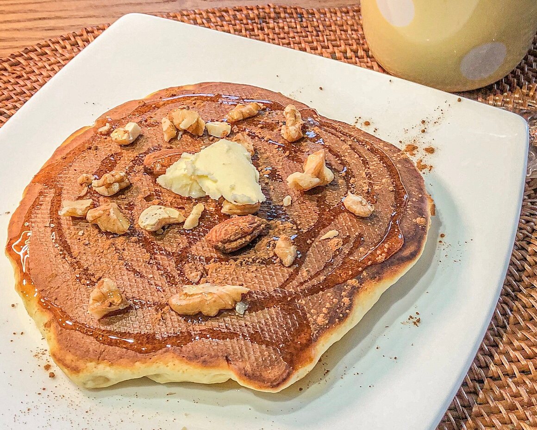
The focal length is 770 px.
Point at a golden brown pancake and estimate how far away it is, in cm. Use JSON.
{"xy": [187, 257], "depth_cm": 27.9}
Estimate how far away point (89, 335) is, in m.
0.26
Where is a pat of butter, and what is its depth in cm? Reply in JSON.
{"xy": [215, 174], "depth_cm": 28.9}
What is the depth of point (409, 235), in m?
0.29
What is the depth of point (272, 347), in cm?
26.2
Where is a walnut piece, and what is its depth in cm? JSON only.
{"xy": [205, 298], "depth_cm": 26.1}
